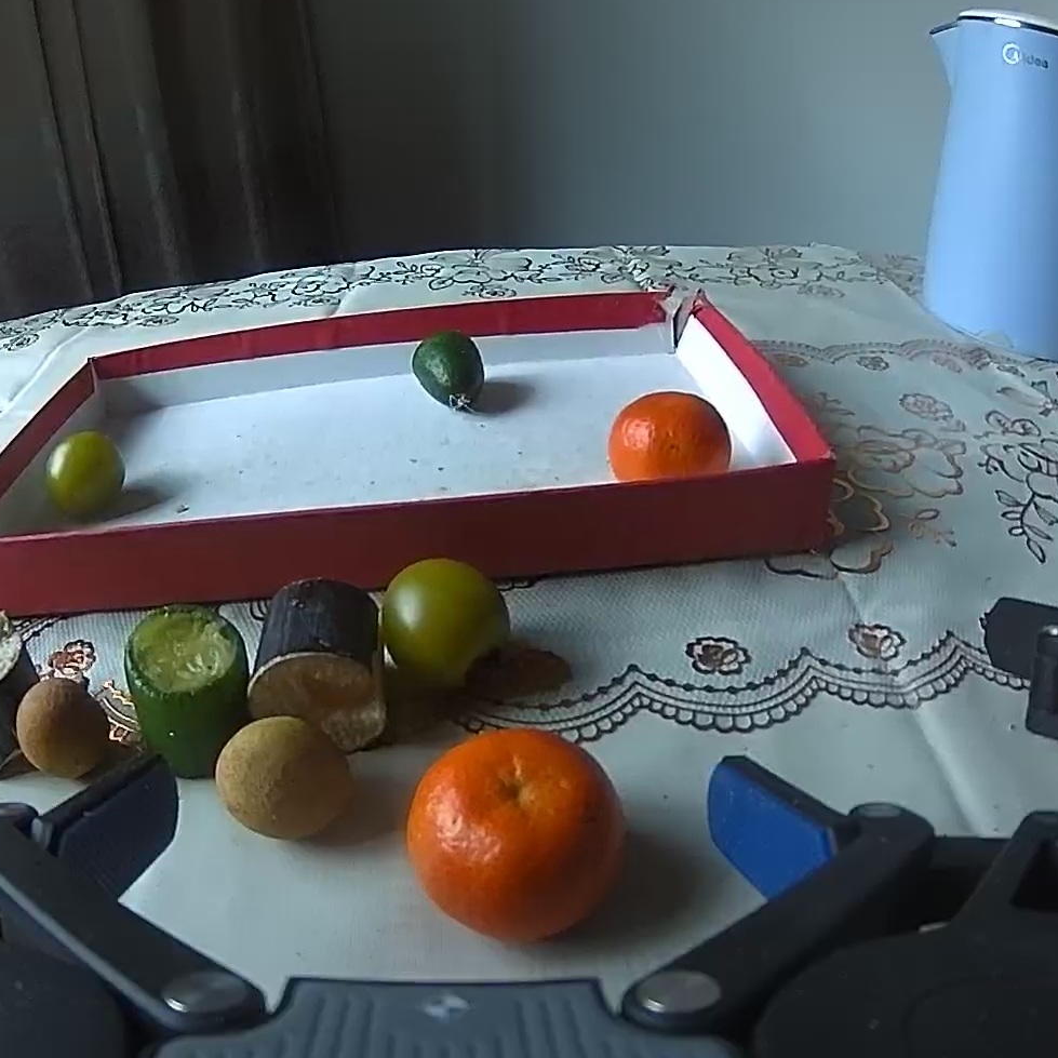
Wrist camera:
Q1. Wiping the photo from its right edge toward its left edge, which gets reached sooner, the green tomato-like fruit at (442, 619) or the light blue electric kettle?
A1. the light blue electric kettle

Q2. A pointer held at the dark green fruit at (447, 369) should indicate the light blue electric kettle. Which way in the image does it aim horizontally, right or left?
A2. right

Q3. With the origin at the mandarin at (669, 436) and x increasing to the left in the image, is the yellow-green fruit at (84, 471)'s x coordinate negative or positive?
A3. positive

